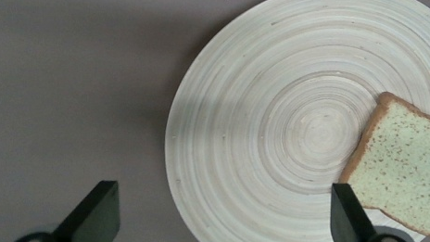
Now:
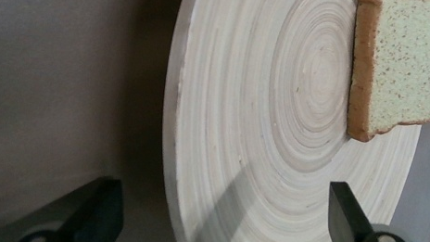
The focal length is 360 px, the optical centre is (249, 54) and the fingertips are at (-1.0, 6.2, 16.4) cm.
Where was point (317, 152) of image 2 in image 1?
[296, 180]
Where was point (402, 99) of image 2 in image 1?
[389, 193]
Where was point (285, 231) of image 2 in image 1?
[252, 210]
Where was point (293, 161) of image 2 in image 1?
[270, 169]
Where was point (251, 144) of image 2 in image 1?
[236, 135]
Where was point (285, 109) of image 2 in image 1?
[275, 134]
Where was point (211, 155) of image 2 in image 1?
[200, 120]
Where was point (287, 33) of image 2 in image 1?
[292, 91]
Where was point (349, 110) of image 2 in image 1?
[342, 173]
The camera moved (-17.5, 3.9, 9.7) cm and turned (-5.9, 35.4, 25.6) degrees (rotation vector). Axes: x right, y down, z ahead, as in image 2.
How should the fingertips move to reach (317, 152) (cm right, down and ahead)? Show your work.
Match in image 1: (296, 180)
Lens distortion: small
Without the rotation = (296, 180) rotated by (5.9, -35.4, -25.6) degrees = (116, 165)
Shift in x = 116 - 317 = -201 px
Pixels from centre = 116 - 249 = -133 px
Depth = (focal length * move right - pixels from centre * move ahead) / shift = (360 * (-17.5) - (-133) * 9.7) / (-201) = (-6300 - (-1290.1)) / (-201) = -5009.9 / (-201) = 24.9 cm
Right of the camera = (x - centre x) * depth / focal length = (317 - 249) * 24.9 / 360 = 4.7 cm
Down from the camera = (y - centre y) * depth / focal length = (152 - 54) * 24.9 / 360 = 6.8 cm
Offset = (right, down, depth) - fingertips = (4.7, 6.8, 24.9) - (-1.0, 6.2, 16.4) = (5.7, 0.6, 8.5) cm
Between the fingers? no
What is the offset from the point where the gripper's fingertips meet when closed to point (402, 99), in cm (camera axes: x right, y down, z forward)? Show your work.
Match in image 1: (389, 193)
Lens distortion: small
Without the rotation = (389, 193) rotated by (5.9, -35.4, -25.6) degrees = (199, 124)
Shift in x = 199 - 402 = -203 px
Pixels from centre = 199 - 249 = -50 px
Depth = (focal length * move right - pixels from centre * move ahead) / shift = (360 * (-17.5) - (-50) * 9.7) / (-203) = (-6300 - (-485)) / (-203) = -5815 / (-203) = 28.6 cm
Right of the camera: about 12.3 cm
Down from the camera: about 3.7 cm
Offset = (right, down, depth) - fingertips = (12.3, 3.7, 28.6) - (-1.0, 6.2, 16.4) = (13.3, -2.5, 12.2) cm
Between the fingers? no
